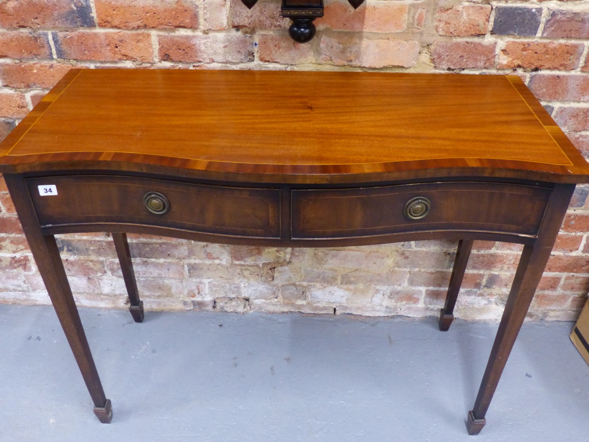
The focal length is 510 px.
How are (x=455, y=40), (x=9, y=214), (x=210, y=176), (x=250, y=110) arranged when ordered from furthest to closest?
(x=9, y=214)
(x=455, y=40)
(x=250, y=110)
(x=210, y=176)

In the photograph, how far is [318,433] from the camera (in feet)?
4.58

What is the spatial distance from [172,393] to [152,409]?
0.07 meters

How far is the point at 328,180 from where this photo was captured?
0.88m

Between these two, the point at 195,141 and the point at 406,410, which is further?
the point at 406,410

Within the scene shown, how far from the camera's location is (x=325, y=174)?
0.87 metres

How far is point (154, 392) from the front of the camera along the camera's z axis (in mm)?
1500

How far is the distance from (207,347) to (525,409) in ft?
3.19

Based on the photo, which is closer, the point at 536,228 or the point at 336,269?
the point at 536,228

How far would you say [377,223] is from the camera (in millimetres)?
1005

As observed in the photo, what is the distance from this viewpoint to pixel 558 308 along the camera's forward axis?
173cm

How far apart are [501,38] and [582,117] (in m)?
0.33

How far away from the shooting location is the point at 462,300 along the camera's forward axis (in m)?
1.73

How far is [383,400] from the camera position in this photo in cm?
148

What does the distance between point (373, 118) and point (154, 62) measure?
0.66m

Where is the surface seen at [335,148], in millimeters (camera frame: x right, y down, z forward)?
(77, -134, 939)

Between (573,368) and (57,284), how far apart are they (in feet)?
4.96

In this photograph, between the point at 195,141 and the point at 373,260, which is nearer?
the point at 195,141

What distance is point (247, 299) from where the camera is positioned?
1.76m

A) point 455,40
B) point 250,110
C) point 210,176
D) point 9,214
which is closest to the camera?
point 210,176

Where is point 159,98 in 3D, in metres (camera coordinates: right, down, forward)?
(-0.30, -0.27, 1.13)

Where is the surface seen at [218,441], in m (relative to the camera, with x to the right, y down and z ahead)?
(-0.21, 0.60, 1.37)

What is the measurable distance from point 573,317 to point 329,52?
1235 millimetres
